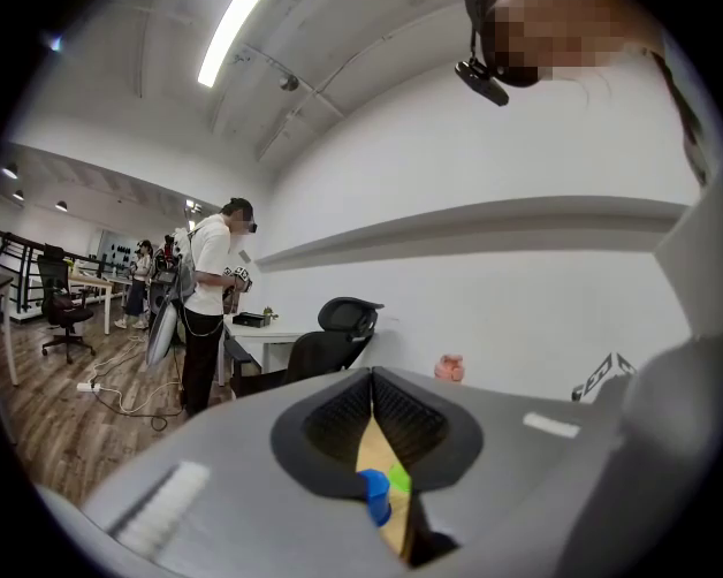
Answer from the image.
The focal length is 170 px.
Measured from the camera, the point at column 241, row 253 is 242.8 cm away.
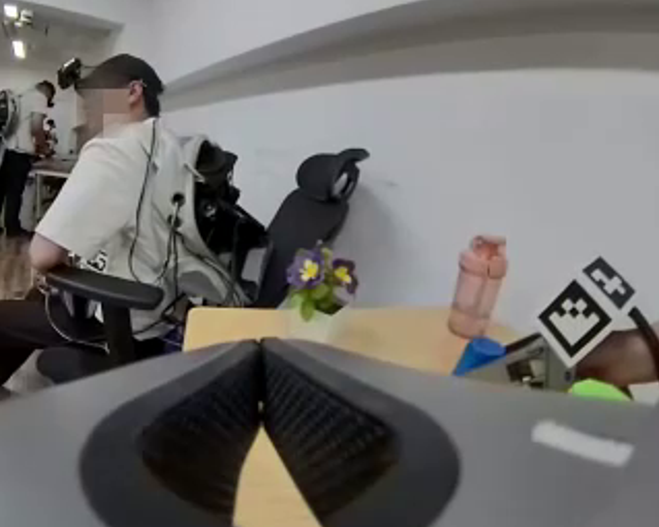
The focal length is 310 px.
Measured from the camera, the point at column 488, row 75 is 72.9 cm away.
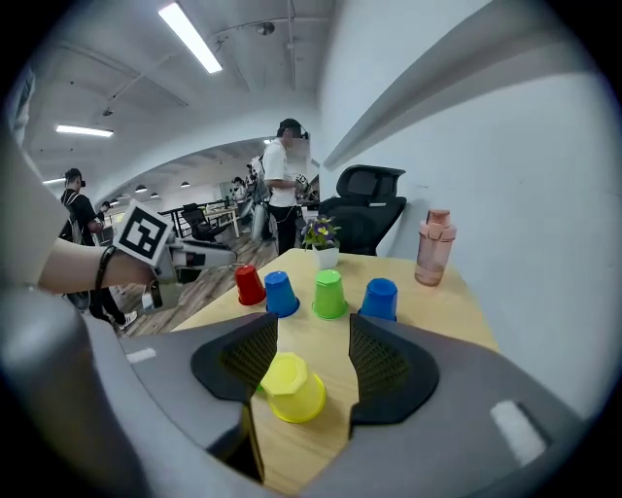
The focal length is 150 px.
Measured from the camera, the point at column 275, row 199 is 126.7 cm away.
